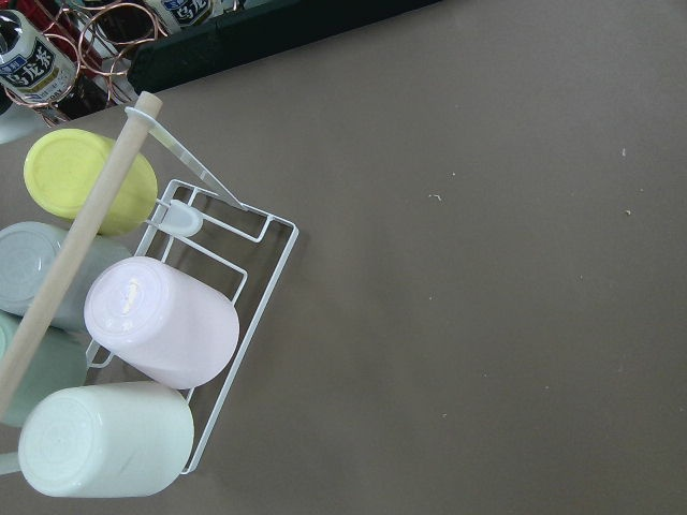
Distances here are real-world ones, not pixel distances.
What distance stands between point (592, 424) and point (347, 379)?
19.5 cm

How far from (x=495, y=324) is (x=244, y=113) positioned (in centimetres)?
30.8

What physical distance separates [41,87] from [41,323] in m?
0.319

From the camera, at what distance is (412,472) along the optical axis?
39.7 cm

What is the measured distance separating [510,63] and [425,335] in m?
0.266

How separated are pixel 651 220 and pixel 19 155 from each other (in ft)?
1.970

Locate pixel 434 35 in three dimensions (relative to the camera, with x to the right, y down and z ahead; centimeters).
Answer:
(8.7, -21.7, 48.3)

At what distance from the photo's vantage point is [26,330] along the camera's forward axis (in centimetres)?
27.6

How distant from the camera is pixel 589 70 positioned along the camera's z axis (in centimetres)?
45.5

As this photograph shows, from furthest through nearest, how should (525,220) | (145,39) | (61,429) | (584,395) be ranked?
(145,39), (525,220), (584,395), (61,429)

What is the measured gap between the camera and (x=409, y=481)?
0.396m

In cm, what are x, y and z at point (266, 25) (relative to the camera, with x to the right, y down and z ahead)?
(-7.2, -22.1, 46.9)

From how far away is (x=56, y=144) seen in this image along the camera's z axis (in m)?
0.313

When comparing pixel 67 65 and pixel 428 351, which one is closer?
pixel 428 351

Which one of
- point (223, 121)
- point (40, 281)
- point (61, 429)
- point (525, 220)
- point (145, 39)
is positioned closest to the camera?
point (61, 429)

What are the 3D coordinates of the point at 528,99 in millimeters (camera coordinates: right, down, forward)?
(169, -147, 456)

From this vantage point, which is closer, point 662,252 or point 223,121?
point 662,252

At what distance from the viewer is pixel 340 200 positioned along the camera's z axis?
457 mm

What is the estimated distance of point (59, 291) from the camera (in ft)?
0.933

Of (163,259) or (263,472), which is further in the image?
(163,259)

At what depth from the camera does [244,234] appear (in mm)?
417

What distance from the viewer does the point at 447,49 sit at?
18.82 inches

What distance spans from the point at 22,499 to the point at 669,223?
0.604 meters
